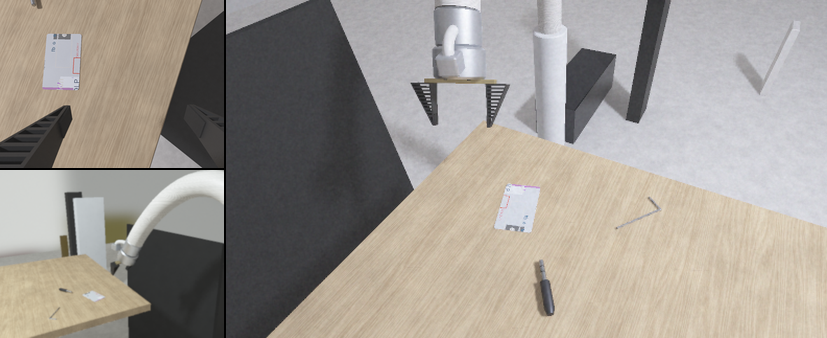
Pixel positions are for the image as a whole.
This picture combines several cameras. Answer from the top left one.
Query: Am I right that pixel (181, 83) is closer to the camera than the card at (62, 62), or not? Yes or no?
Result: No.
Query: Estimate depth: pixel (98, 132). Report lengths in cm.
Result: 17.9
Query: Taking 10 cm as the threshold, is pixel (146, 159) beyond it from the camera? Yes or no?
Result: Yes.
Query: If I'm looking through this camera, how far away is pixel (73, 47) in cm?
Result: 19.3
